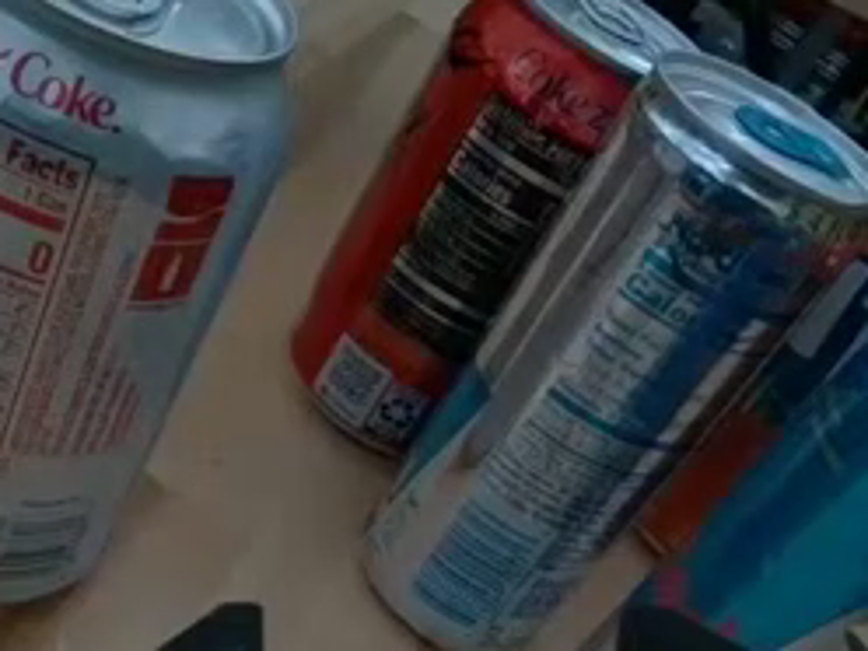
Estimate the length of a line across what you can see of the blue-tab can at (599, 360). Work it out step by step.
Actual size ≈ 4.6 cm
Endpoints: (510, 299), (697, 428)
Size in pixels = √((697 − 510)² + (428 − 299)²) = 227 px
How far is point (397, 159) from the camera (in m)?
0.279
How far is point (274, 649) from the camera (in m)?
0.252
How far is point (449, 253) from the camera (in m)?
0.271
